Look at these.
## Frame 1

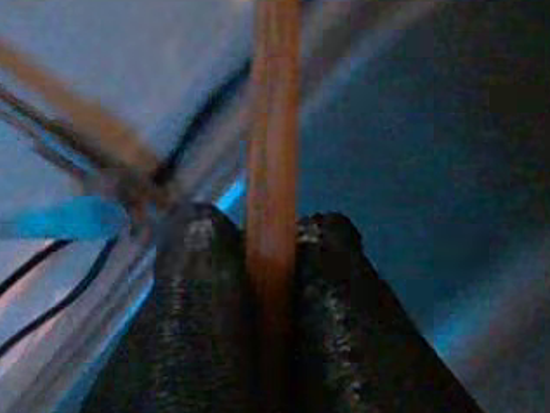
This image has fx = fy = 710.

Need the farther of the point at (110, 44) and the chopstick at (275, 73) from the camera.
The point at (110, 44) is further away.

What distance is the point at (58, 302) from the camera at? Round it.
It's about 0.47 m away.

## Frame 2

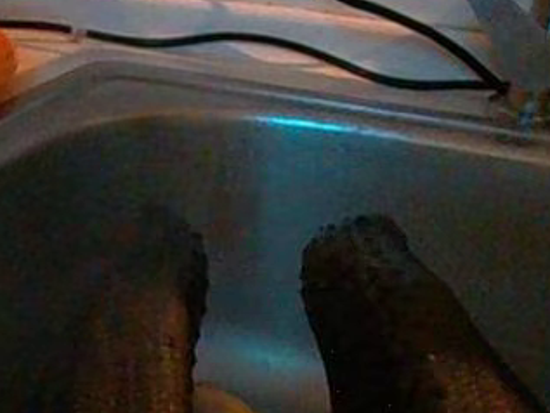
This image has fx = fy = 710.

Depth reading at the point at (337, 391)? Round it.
Depth: 0.09 m.

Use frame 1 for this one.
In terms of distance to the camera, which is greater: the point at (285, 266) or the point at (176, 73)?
It's the point at (176, 73).

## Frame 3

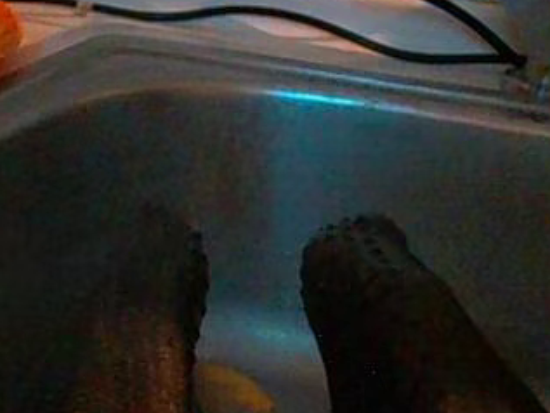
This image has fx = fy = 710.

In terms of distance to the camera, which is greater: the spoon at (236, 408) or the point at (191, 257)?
I think the spoon at (236, 408).

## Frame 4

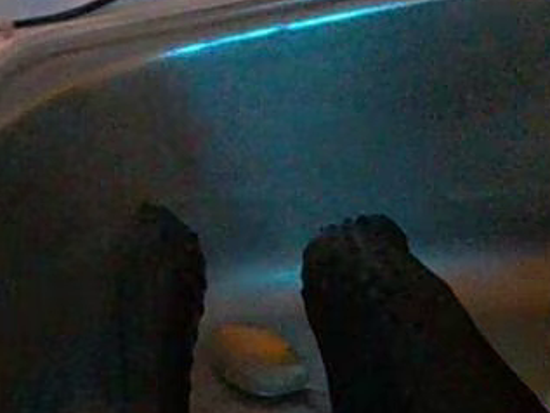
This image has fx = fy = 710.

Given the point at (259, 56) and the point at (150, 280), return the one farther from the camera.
It's the point at (259, 56).

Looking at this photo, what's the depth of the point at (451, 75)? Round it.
Its depth is about 0.36 m.

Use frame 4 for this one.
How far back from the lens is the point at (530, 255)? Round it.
Depth: 0.40 m.

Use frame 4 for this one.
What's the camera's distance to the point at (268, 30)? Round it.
0.37 m or so.

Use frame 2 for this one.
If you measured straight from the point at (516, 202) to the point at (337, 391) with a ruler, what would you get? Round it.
0.32 m

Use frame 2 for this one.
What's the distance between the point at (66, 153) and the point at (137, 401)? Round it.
Straight line: 0.30 m.

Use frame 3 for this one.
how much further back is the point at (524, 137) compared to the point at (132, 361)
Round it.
0.30 m more distance.

